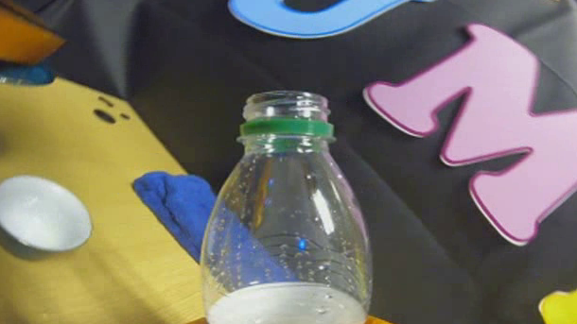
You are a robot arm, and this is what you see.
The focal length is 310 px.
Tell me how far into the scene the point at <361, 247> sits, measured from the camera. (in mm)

104

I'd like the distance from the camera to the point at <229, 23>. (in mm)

591

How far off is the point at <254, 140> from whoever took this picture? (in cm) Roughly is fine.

11

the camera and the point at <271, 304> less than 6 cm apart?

No.

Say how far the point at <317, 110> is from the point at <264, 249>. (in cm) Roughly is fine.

6

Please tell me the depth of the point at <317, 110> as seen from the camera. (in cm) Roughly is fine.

11

